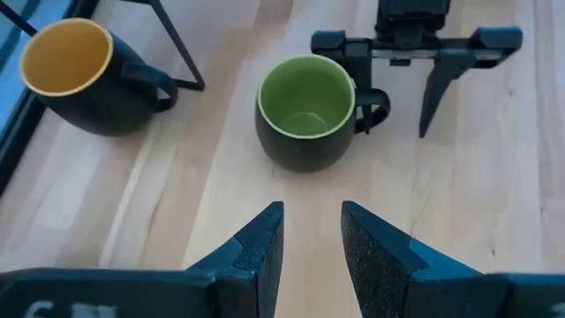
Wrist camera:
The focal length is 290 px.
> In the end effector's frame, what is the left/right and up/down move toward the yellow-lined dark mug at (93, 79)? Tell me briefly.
Jog 18.5 cm to the left and 3.8 cm up.
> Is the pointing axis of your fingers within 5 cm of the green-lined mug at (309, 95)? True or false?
True
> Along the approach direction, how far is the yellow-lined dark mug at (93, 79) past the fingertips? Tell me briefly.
17.0 cm forward.
